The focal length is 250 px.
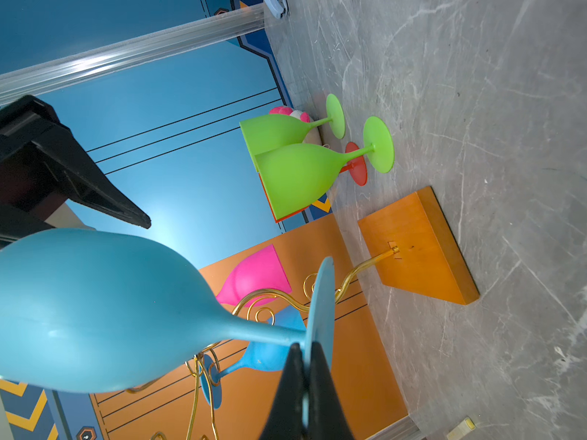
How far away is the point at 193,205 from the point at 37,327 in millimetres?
637

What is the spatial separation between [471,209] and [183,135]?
731mm

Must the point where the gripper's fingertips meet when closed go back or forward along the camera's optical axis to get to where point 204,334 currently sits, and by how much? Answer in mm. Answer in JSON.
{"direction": "forward", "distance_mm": 33}

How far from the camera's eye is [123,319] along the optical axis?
0.115 metres

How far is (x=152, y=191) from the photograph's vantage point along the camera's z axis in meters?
0.712

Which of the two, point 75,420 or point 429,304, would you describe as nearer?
point 429,304

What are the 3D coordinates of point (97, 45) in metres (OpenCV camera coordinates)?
(-0.515, -0.431, 0.672)

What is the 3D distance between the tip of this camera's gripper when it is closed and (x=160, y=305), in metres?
0.074

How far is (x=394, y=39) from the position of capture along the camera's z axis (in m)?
0.237

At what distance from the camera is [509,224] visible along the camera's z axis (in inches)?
7.43

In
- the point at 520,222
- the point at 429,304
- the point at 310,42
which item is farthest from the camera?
the point at 310,42

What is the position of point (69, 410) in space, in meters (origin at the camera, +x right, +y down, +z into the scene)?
(-0.552, 0.441, 0.650)

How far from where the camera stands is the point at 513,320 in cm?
21.8

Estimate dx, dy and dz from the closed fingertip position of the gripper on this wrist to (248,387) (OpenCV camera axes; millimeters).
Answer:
(-125, 382, 599)

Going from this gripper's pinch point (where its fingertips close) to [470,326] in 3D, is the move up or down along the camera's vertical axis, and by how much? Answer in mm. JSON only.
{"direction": "down", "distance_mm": 68}

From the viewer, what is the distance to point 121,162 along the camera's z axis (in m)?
0.710

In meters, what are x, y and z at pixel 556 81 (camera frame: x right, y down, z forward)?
(0.149, -0.073, 0.131)

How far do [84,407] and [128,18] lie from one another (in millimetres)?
922

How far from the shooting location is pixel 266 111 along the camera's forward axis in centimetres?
74.7

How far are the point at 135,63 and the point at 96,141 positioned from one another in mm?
234

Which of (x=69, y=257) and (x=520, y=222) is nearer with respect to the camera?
(x=69, y=257)

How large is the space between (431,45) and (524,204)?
5.52 inches

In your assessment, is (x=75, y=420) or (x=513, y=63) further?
(x=75, y=420)

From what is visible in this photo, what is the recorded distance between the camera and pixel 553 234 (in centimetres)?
16.0

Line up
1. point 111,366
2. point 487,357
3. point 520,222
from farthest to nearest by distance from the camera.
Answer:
point 487,357, point 520,222, point 111,366

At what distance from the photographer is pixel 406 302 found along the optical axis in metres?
0.429

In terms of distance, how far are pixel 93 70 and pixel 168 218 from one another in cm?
42.7
